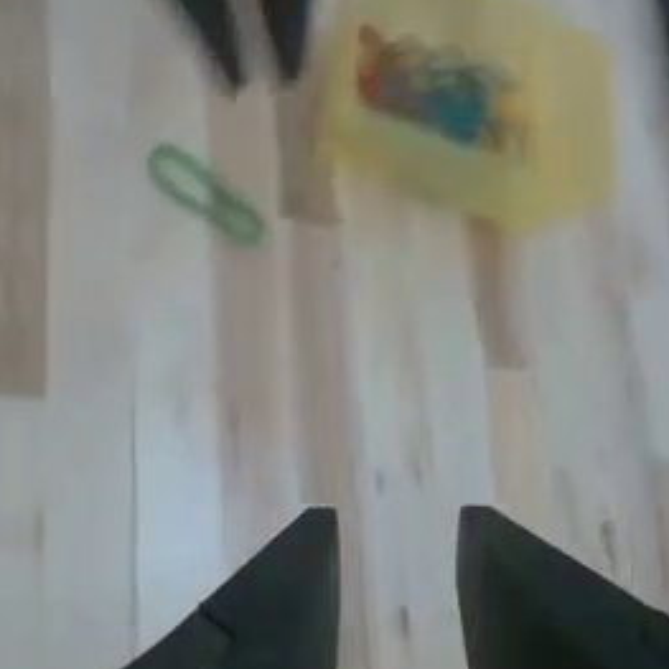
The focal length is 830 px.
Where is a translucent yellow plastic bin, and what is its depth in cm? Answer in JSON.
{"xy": [466, 90], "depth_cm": 57.5}
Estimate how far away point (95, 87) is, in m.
0.460
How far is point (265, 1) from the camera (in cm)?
23.0
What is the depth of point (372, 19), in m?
0.544
